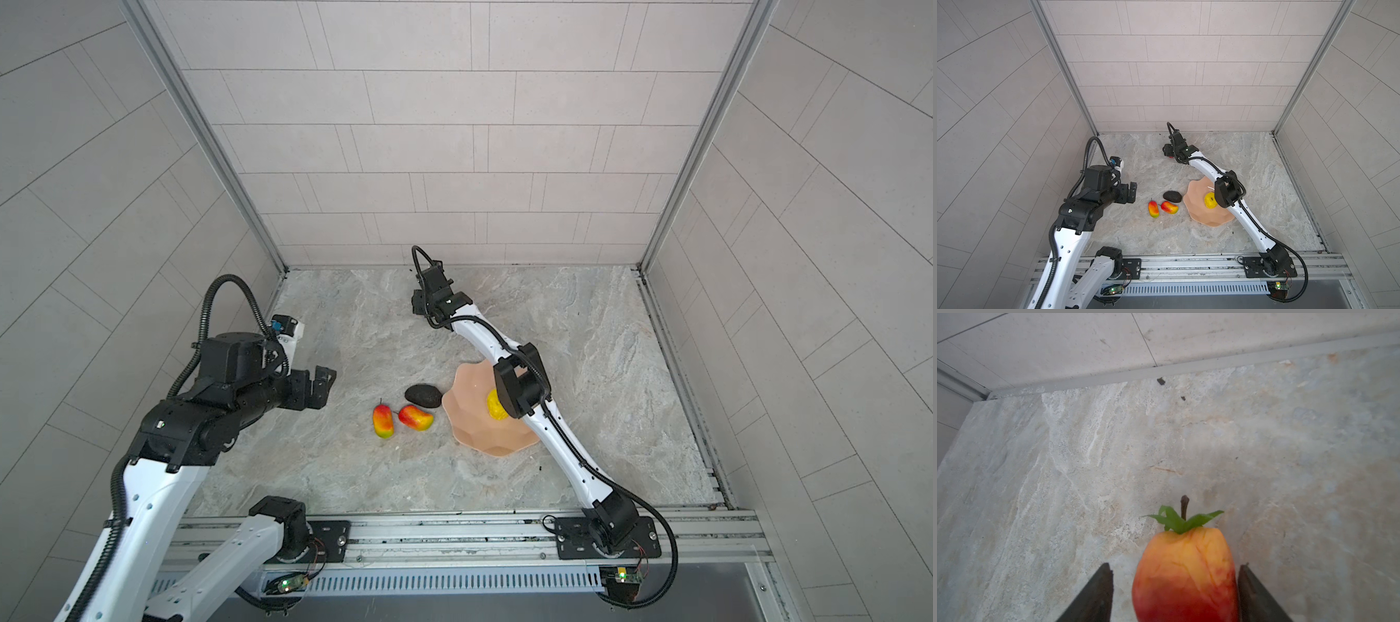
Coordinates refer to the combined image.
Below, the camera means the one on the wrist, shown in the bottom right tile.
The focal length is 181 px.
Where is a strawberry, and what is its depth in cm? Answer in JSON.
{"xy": [1184, 573], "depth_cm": 8.4}
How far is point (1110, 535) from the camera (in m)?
0.157
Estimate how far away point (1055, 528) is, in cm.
18.1
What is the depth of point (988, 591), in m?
0.186
